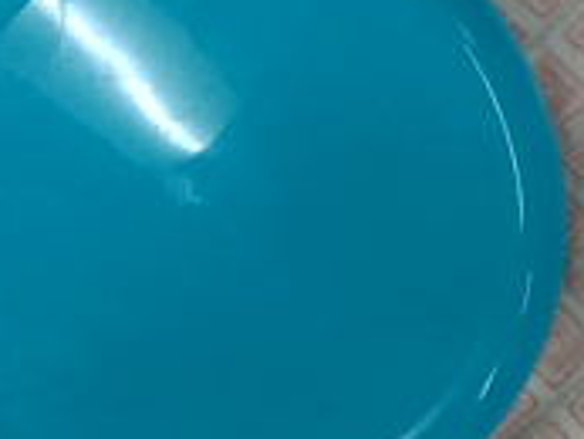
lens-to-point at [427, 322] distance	9.9 in
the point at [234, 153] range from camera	9.8 in
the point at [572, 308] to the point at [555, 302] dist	0.5 in
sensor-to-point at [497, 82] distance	9.1 in
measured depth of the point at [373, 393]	10.2 in
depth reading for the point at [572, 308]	9.9 in
